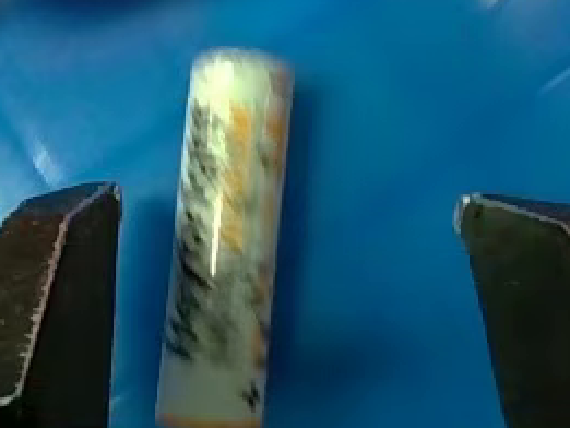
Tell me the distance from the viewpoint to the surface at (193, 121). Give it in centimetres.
The depth is 10.9 centimetres.

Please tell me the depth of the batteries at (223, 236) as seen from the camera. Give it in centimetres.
About 10.7 centimetres from the camera.

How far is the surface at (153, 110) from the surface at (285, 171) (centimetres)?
It comes to 1.9 centimetres.

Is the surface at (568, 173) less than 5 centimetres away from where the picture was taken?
No

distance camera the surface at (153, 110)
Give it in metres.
About 0.114 metres.

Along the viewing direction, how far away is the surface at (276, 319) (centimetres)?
The camera is 11.3 centimetres from the surface at (276, 319).

